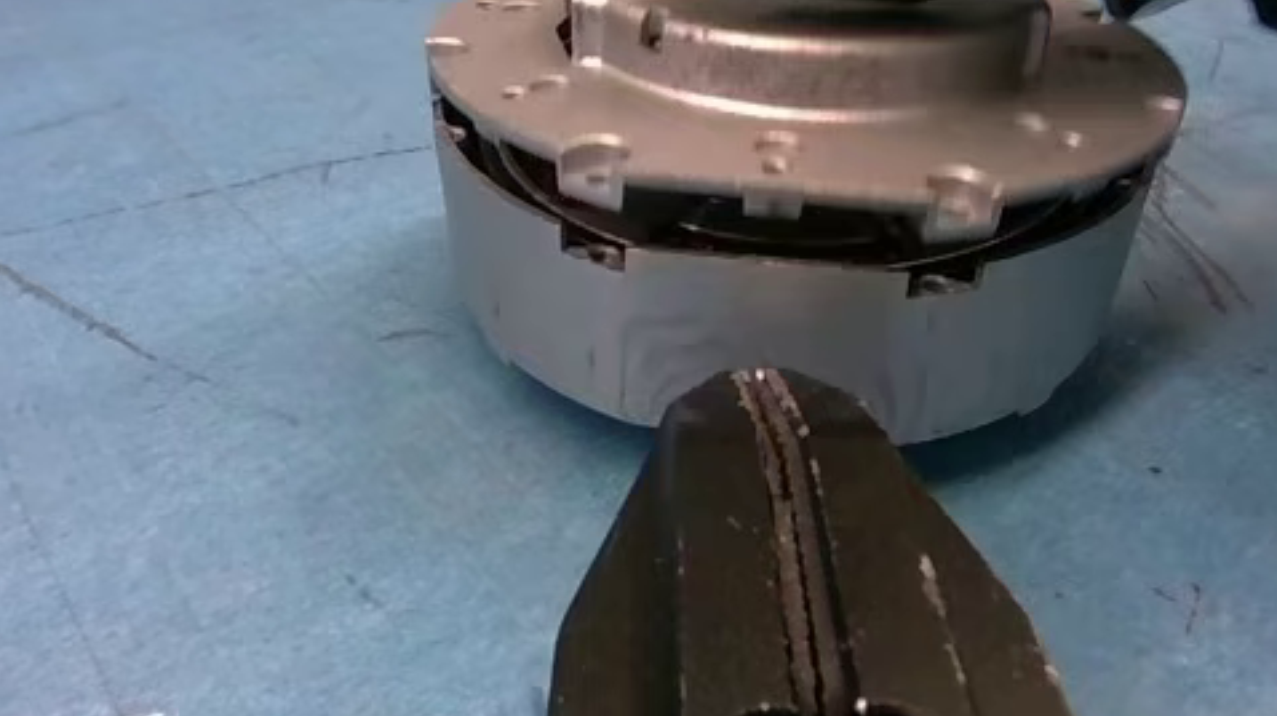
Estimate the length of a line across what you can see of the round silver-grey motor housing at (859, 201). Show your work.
Real span ~ 8.0 cm
Edges: (438, 163), (1132, 227)
Span in pixels = sqrt((1132 - 438)**2 + (227 - 163)**2) = 697 px
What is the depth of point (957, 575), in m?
0.07
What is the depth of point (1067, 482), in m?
0.13
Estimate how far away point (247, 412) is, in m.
0.14
